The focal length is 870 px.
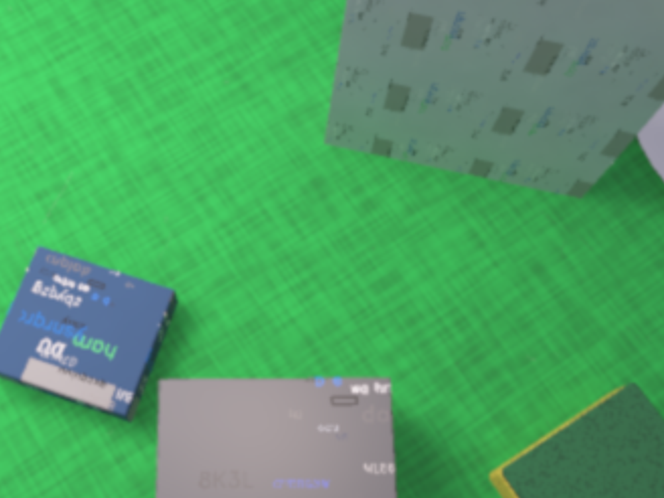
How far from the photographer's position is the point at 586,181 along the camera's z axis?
0.570 metres

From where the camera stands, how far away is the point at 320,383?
0.460 meters

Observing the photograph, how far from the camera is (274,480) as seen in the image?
0.440 meters

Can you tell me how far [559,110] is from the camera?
0.501 meters

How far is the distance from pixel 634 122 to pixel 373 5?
165 mm

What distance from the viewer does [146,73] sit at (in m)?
0.600

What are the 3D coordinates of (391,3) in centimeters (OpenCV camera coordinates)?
(2.9, -12.3, 44.2)

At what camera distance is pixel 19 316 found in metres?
0.505

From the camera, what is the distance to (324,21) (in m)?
0.627

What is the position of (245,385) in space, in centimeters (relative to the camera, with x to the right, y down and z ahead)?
(-4.6, 7.3, 45.6)

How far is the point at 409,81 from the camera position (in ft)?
1.652

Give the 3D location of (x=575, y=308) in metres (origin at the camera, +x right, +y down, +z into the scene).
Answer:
(0.156, 0.039, 0.566)

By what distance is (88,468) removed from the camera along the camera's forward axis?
0.504 m
